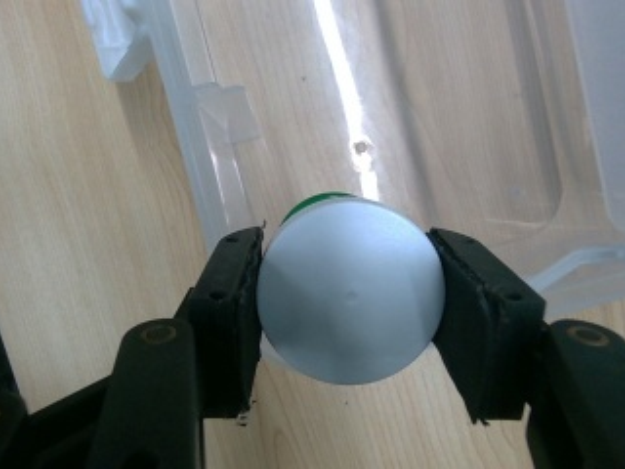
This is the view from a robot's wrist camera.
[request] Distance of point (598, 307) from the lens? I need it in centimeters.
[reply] 24.6 centimeters.
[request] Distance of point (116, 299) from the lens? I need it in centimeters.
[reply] 23.1 centimeters.
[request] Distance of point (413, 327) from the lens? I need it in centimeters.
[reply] 8.8 centimeters.
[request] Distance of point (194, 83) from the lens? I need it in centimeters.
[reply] 22.5 centimeters.
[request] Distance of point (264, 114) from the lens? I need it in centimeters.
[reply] 22.8 centimeters.
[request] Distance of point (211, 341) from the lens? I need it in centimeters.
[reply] 7.4 centimeters.
